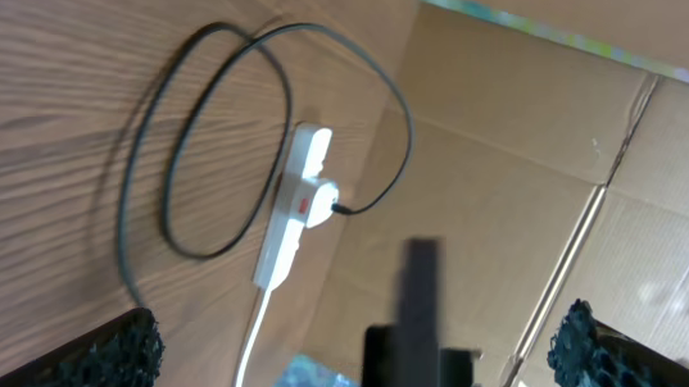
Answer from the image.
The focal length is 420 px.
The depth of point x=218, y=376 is 519 millimeters.
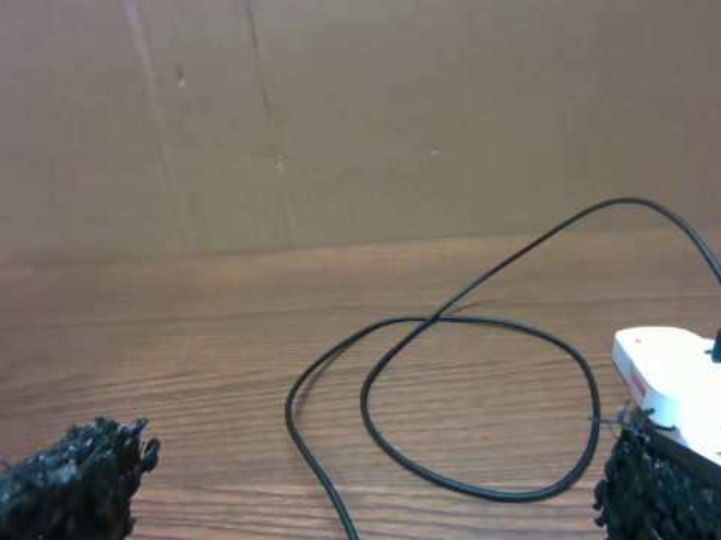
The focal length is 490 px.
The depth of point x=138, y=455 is 98 millimeters.
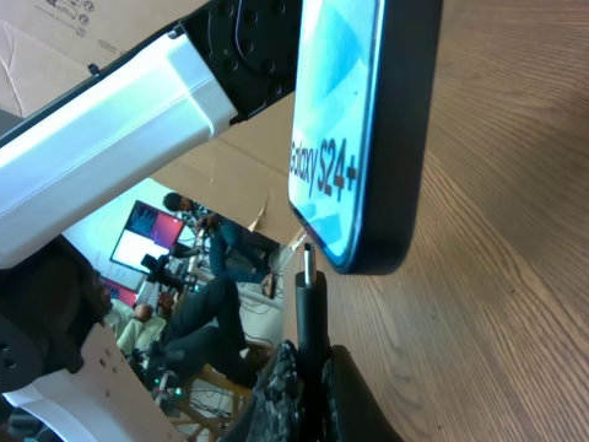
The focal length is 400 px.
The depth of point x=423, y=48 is 46 millimeters.
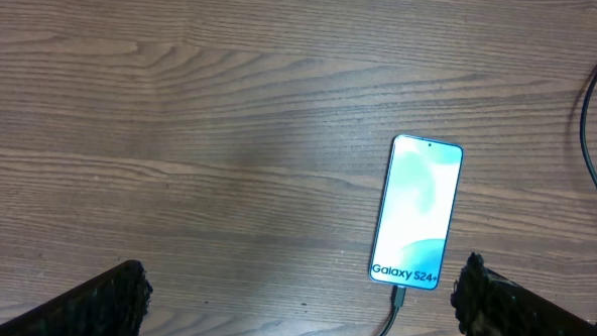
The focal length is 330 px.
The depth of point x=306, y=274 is 356 millimeters.
